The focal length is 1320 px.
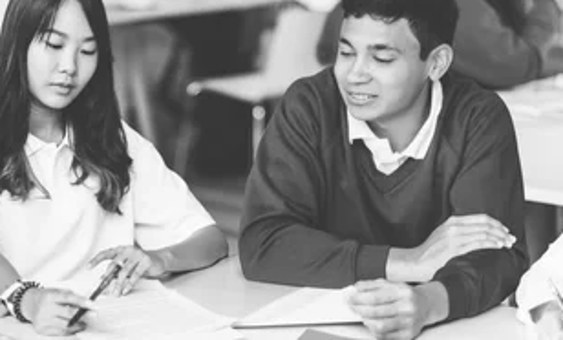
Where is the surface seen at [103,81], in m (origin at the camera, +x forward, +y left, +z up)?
(2.06, 0.28, 0.14)

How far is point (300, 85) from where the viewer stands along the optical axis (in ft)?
7.07

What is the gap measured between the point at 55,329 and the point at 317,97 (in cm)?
64

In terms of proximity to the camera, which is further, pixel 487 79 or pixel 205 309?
pixel 487 79

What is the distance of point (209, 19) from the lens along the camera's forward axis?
244 inches

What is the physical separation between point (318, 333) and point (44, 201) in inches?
20.7

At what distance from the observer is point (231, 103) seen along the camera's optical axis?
5.85 metres

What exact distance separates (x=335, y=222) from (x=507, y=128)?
313 mm

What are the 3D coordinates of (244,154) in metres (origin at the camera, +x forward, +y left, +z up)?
(5.37, 0.15, 0.06)

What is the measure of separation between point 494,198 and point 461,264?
17 centimetres

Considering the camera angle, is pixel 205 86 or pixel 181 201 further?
pixel 205 86

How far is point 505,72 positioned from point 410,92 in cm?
188

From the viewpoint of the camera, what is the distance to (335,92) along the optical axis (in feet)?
7.04

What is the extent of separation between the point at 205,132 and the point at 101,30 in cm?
357

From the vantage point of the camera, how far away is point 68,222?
2.02m

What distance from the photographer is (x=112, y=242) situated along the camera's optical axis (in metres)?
2.07

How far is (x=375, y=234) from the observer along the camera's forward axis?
2128mm

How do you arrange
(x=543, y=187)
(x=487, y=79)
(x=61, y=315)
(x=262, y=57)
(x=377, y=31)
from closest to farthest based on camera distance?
1. (x=61, y=315)
2. (x=377, y=31)
3. (x=543, y=187)
4. (x=487, y=79)
5. (x=262, y=57)

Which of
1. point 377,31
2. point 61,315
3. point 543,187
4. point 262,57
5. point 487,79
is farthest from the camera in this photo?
point 262,57

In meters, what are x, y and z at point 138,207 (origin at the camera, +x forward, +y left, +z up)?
(2.10, 0.23, -0.06)

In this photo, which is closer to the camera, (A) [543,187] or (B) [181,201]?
(B) [181,201]

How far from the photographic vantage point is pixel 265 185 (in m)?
2.09

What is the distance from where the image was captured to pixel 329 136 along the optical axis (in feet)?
6.93
